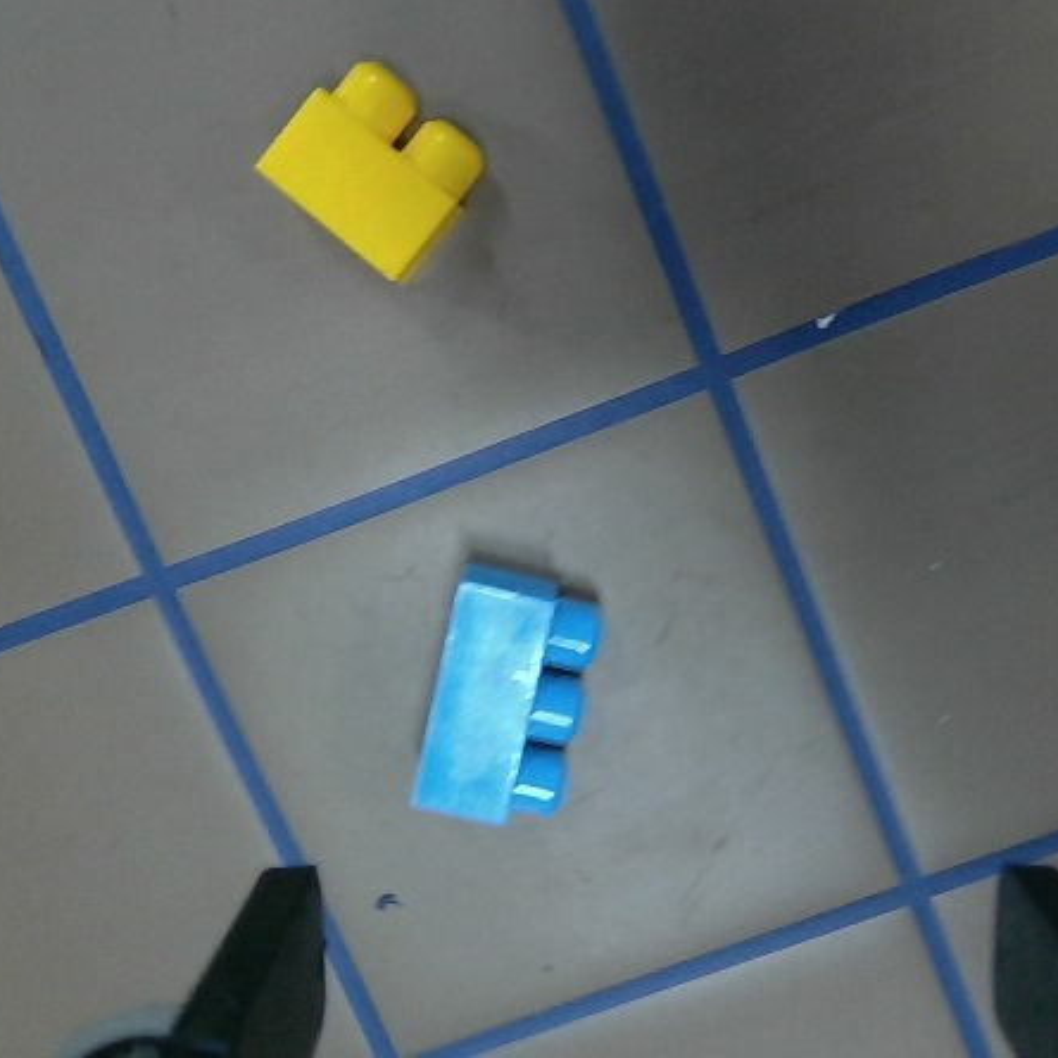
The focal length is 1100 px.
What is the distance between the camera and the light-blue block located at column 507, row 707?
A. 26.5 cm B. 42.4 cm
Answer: B
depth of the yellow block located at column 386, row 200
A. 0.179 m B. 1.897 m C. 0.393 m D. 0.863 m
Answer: C
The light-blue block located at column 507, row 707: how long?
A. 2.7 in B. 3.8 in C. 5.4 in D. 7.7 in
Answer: B
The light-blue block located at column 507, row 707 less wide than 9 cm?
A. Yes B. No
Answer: A
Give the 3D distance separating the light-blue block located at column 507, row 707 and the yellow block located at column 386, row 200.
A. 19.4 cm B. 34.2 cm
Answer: A
